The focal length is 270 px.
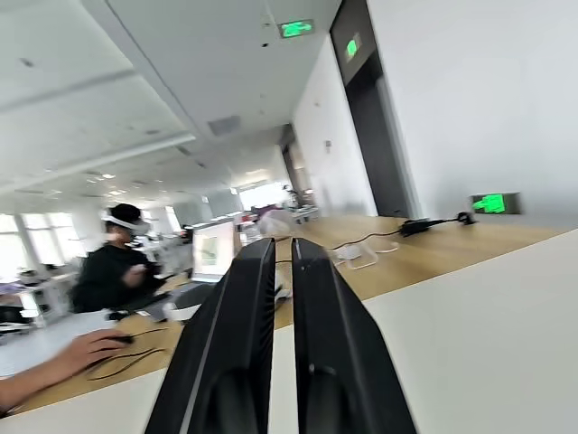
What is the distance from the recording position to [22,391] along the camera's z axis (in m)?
0.524

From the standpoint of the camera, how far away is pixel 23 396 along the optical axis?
52.3 cm

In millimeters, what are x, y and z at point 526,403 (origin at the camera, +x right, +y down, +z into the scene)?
(202, 147, 231)

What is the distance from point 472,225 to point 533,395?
655 mm

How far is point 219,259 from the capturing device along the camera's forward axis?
102.2cm

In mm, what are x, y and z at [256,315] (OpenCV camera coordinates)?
(-8, 18, 60)

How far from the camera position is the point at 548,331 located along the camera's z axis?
30.7cm

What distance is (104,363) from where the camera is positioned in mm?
585

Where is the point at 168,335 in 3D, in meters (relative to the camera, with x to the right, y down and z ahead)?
(-0.282, 0.240, 0.630)

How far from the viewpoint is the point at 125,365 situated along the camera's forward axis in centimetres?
54.7

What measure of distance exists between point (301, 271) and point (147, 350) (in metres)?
0.644

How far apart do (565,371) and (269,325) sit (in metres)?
0.337

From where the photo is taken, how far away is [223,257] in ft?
3.293

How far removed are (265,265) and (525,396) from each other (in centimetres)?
30.1

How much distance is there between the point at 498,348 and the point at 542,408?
3.32 inches

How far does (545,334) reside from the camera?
0.304 metres

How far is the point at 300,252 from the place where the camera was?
0.078 meters

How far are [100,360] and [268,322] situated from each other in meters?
0.726
